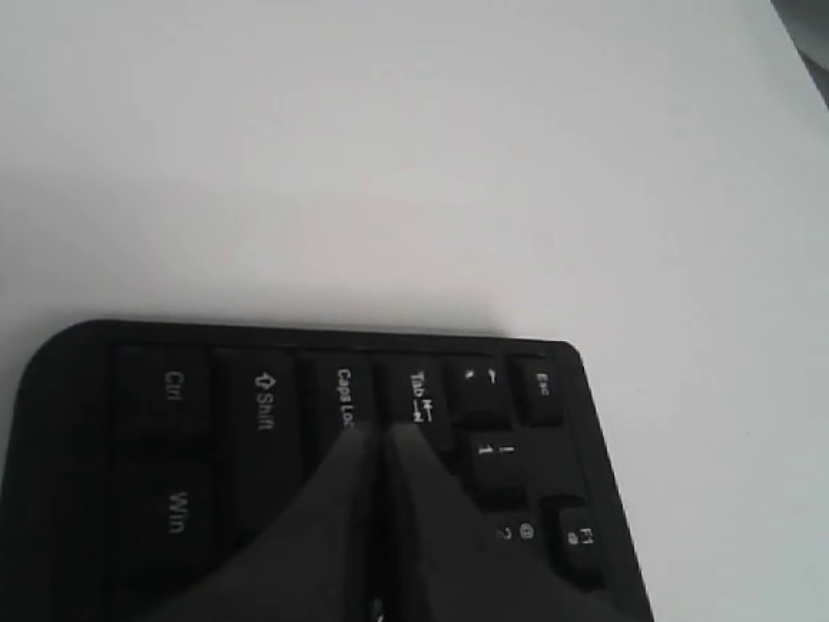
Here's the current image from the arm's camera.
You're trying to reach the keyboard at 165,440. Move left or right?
left

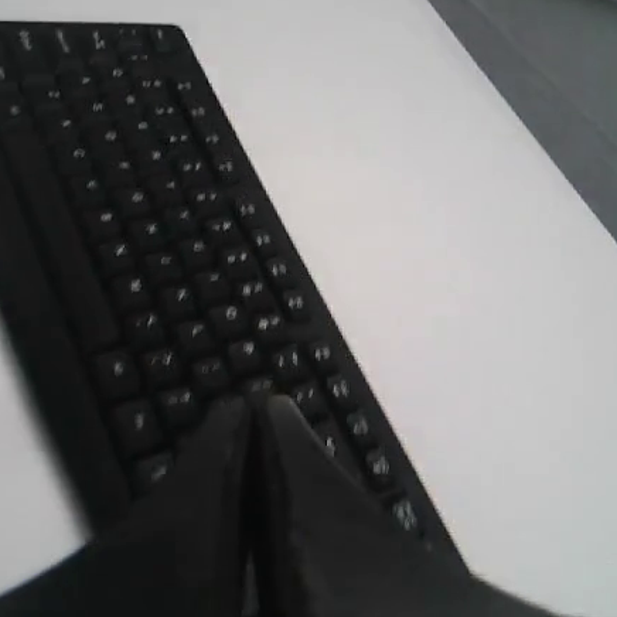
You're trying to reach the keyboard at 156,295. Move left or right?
left

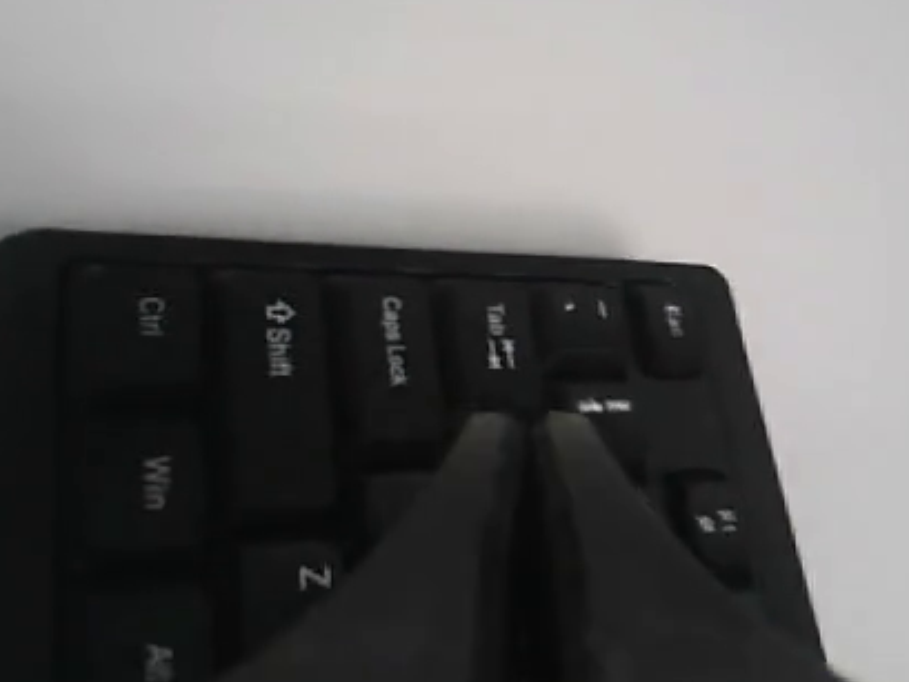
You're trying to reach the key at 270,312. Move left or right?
left

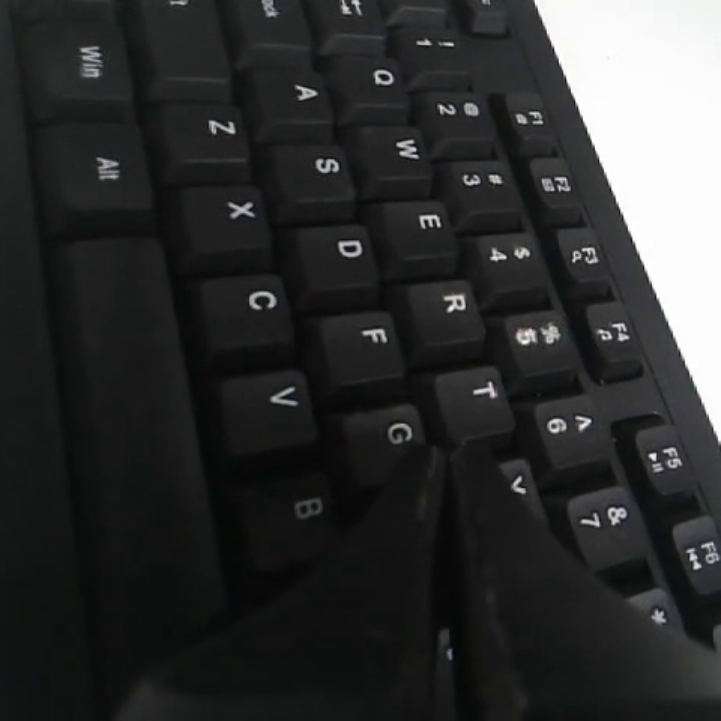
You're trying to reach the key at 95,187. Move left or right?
left

